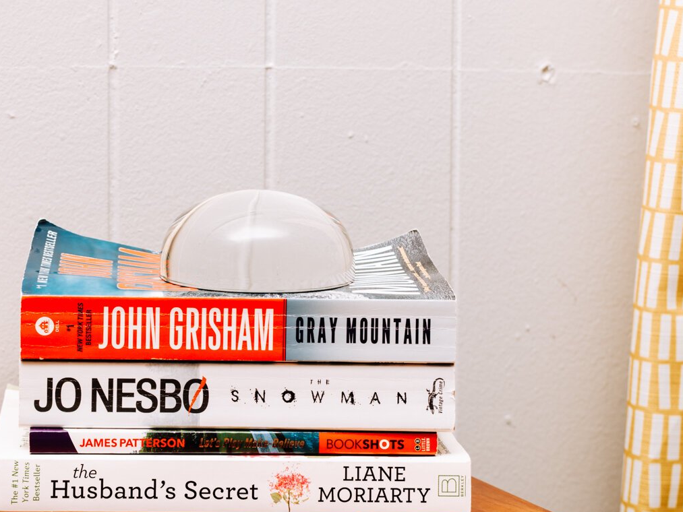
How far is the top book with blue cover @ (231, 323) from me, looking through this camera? Approximately 56.5 centimeters
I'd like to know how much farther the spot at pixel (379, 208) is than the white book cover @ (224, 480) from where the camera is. Approximately 19.5 centimeters
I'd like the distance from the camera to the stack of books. Approximately 56.9 centimeters
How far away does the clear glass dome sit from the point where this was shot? Approximately 58.4 centimeters
